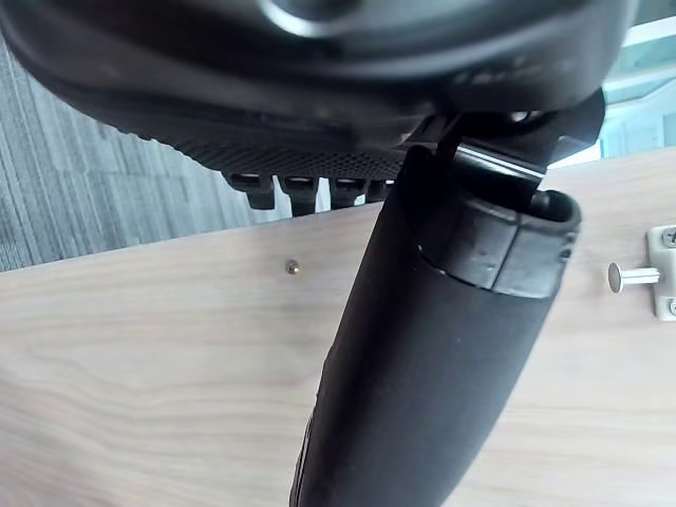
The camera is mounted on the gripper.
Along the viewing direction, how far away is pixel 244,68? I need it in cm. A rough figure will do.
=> 4 cm
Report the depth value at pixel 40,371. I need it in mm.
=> 285 mm
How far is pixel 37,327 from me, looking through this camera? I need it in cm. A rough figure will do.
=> 28 cm
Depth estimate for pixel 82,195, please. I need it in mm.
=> 906 mm
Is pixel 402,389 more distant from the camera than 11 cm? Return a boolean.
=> false
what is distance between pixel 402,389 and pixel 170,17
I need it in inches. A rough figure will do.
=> 2 in
